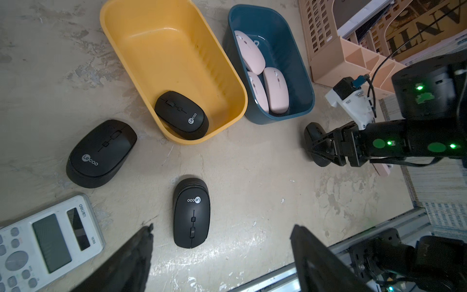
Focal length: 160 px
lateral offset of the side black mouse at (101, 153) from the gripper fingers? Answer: Compared with the fingertips, the side black mouse at (101, 153) sits off to the side by 17.3 cm to the left.
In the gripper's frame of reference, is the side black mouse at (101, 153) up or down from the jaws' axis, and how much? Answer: The up/down offset of the side black mouse at (101, 153) from the tool axis, in the gripper's frame, is 2.6 cm down.
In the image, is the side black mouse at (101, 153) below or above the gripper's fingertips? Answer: In the image, the side black mouse at (101, 153) is above the gripper's fingertips.
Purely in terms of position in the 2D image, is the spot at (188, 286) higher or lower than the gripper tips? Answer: The spot at (188, 286) is lower in the 2D image.
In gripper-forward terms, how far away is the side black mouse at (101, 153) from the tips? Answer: The remaining forward travel before the fingers are even with the side black mouse at (101, 153) is 13.2 cm.
